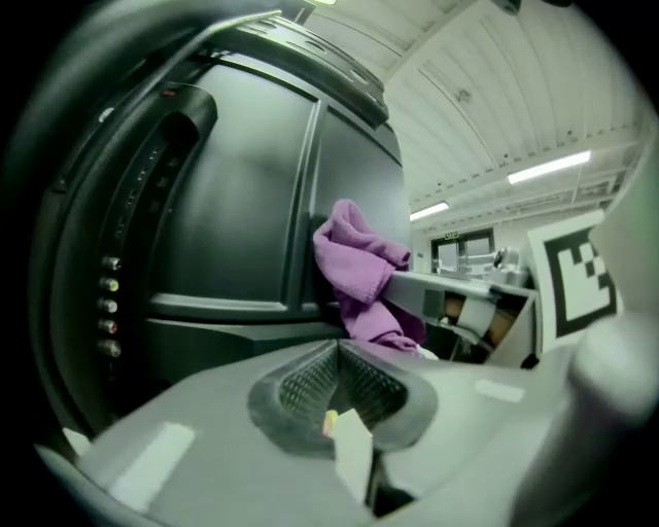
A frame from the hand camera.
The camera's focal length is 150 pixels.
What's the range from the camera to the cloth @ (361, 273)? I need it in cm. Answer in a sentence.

From the lens, the cloth @ (361, 273) is about 13.2 centimetres away.

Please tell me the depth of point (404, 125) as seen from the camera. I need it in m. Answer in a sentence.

Point (404, 125) is at a depth of 1.311 metres.

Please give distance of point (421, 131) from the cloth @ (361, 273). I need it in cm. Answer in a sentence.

Going straight from point (421, 131) to the cloth @ (361, 273) covers 218.9 centimetres.

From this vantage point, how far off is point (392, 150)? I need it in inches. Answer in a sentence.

Point (392, 150) appears at a camera distance of 13.0 inches.

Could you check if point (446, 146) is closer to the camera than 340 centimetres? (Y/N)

Y

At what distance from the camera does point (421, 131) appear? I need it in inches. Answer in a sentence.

In camera coordinates, point (421, 131) has a depth of 52.5 inches.

